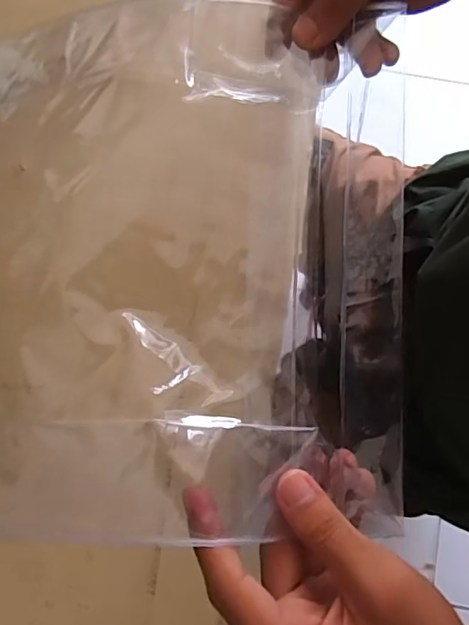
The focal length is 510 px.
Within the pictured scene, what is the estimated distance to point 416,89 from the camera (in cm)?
140.8

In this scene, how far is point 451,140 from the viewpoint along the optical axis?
1.495 metres

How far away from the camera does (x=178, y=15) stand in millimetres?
273

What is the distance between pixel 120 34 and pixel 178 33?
0.033 m

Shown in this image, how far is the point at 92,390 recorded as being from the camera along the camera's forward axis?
0.248 metres

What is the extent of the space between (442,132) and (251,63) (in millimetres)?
1413

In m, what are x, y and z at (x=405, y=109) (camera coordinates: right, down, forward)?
(0.508, -0.607, 1.452)

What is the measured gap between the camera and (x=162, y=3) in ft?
0.895

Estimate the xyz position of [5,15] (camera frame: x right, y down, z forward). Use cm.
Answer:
(-16.0, -20.9, 34.5)

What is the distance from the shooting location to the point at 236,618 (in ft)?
0.723

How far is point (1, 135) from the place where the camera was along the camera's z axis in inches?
13.10

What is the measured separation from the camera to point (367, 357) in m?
0.474

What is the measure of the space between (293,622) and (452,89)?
152.7 cm

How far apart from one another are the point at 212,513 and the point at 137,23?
0.258m

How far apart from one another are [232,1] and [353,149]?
11.95 inches

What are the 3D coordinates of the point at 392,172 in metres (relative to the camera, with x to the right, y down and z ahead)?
(0.174, -0.156, 0.546)

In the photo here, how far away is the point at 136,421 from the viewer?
23.7 centimetres
